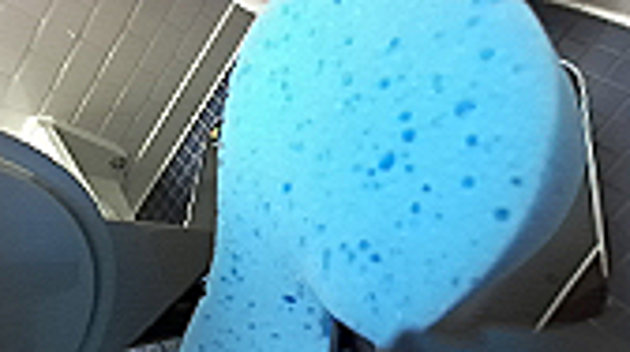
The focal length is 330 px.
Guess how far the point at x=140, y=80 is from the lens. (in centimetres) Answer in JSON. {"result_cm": 109.5}
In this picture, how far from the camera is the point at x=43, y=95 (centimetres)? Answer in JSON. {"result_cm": 93.7}
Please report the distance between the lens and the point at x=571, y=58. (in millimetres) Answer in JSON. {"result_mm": 614}
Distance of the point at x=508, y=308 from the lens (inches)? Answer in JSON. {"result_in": 14.4}
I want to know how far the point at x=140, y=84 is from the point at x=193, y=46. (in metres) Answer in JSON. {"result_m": 0.223}
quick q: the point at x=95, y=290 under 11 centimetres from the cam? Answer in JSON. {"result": false}
